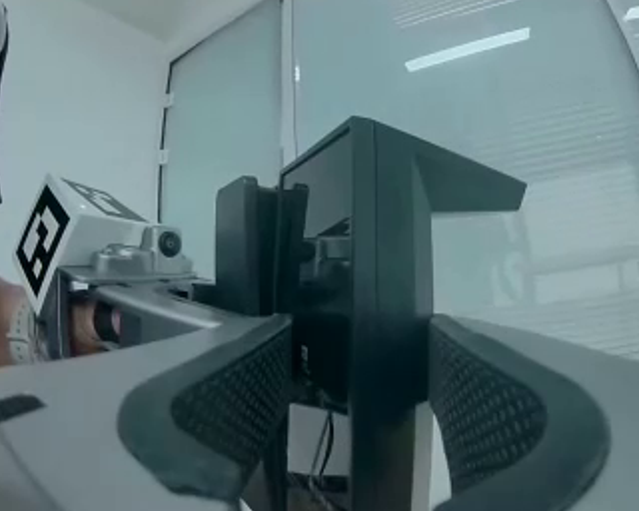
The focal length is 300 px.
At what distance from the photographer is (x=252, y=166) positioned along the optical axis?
43.76 inches

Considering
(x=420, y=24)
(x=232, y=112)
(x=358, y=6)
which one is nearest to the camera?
(x=420, y=24)

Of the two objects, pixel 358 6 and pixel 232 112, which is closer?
pixel 358 6

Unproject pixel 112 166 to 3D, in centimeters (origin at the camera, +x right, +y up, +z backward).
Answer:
(-104.7, 38.0, -134.2)

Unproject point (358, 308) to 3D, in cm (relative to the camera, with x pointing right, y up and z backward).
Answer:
(1.3, -1.8, -10.3)

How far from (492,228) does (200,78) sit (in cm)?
147.3

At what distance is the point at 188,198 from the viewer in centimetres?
137.3

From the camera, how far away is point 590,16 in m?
0.44

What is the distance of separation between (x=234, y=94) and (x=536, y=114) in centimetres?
115.6

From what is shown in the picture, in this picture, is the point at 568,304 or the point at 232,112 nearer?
the point at 568,304

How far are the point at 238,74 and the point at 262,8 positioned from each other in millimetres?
338

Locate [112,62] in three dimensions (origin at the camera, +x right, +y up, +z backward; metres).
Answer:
(-1.154, 0.932, -1.249)

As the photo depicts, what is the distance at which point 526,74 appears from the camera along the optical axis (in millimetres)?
586

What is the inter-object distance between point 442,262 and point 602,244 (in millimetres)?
409

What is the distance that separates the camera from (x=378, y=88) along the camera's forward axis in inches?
32.46

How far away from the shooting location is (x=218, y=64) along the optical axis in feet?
4.04

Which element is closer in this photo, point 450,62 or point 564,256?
point 564,256

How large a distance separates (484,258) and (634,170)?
1.450 ft

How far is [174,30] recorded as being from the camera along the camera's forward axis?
4.737 feet

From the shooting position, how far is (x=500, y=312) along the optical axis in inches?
28.24

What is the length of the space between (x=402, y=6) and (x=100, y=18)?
5.264ft

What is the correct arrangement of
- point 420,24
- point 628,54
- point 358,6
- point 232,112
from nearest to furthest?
1. point 628,54
2. point 420,24
3. point 358,6
4. point 232,112

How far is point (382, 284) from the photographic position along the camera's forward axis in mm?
104
